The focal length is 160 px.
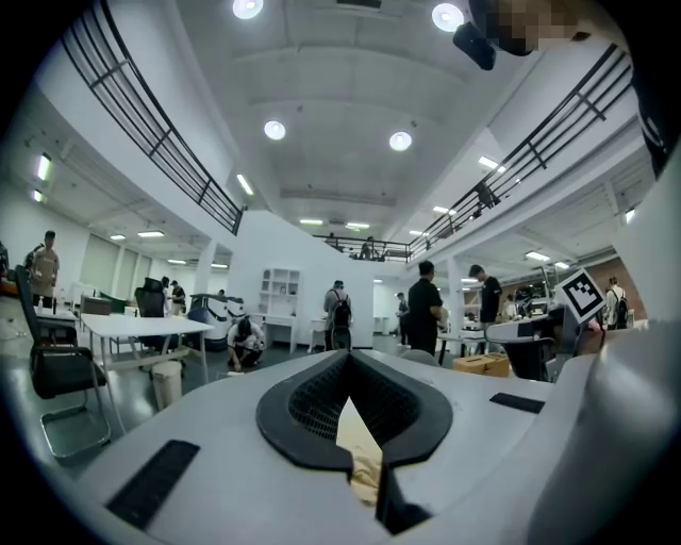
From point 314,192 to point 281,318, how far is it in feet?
19.359

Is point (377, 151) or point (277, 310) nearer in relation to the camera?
point (277, 310)

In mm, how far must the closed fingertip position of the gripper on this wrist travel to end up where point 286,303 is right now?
4021

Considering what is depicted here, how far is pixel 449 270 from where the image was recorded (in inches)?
143.45

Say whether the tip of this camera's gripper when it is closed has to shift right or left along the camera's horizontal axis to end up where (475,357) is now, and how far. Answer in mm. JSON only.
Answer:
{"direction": "right", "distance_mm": 639}

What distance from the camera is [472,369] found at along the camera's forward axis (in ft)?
1.694

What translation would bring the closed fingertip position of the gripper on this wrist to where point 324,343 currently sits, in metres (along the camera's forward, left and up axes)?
(3.533, 0.531, -1.664)

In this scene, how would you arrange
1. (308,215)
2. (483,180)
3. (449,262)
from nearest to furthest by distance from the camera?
1. (483,180)
2. (449,262)
3. (308,215)

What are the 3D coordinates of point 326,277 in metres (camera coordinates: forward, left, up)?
(4.131, 0.510, -0.150)

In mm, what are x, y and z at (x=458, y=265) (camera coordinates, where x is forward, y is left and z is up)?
(3550, -2792, 148)

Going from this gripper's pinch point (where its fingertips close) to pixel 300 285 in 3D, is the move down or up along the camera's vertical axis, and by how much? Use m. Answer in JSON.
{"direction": "down", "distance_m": 0.303}

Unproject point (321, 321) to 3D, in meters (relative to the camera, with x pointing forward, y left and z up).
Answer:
(3.517, 0.541, -1.140)

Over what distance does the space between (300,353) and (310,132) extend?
617.0 centimetres

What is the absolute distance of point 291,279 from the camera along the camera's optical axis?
391.2cm

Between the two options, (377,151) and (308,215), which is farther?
(308,215)

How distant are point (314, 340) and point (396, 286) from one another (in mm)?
4373

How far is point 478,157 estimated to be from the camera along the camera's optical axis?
3.294 m

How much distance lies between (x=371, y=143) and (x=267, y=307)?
5.812 meters

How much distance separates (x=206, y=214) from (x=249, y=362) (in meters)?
3.241

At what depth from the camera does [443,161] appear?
12.429ft

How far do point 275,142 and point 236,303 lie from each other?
16.999 feet

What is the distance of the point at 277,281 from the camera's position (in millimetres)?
3834

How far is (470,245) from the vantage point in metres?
2.942

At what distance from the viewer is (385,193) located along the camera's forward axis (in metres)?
6.729

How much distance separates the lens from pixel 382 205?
7.518 meters

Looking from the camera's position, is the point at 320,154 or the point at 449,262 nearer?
the point at 449,262

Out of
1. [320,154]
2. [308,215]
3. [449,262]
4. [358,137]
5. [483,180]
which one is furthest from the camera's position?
[308,215]
